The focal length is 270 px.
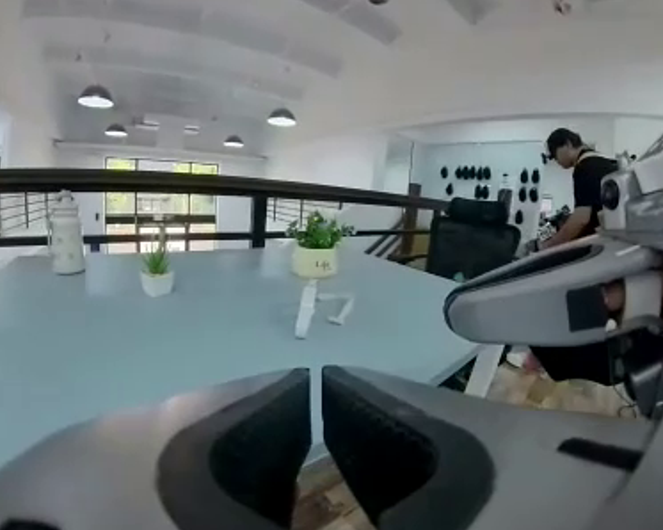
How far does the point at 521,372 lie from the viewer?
163.6cm

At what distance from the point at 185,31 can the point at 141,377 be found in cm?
467.5

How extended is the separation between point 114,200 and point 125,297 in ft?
21.156

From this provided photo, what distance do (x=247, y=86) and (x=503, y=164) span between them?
4843 millimetres

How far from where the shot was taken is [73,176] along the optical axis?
61.4 centimetres

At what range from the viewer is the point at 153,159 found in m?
4.949

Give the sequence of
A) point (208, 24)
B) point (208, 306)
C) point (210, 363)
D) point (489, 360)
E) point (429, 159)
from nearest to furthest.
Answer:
point (210, 363) → point (208, 306) → point (489, 360) → point (208, 24) → point (429, 159)

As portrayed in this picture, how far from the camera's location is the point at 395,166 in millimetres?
4764

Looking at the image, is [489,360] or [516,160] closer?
[489,360]

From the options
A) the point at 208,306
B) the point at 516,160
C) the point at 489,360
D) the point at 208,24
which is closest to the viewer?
the point at 208,306

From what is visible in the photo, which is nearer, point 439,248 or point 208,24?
point 439,248

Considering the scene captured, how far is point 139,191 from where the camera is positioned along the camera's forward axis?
777 millimetres

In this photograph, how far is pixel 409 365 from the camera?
35.9 cm

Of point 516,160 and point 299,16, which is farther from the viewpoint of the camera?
point 516,160

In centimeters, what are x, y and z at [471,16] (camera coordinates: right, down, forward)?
(183.3, -304.6, 238.3)

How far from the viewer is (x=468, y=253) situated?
58.79 inches

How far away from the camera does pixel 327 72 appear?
13.498 feet

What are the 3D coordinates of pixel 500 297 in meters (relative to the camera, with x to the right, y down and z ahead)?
(0.077, 0.016, 0.113)

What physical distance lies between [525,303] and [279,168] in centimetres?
618.7

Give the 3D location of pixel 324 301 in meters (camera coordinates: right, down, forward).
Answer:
(-0.014, 0.077, 0.563)

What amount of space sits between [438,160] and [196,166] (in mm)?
5217

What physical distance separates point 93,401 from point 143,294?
30.7 cm

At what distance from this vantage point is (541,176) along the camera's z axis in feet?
11.907
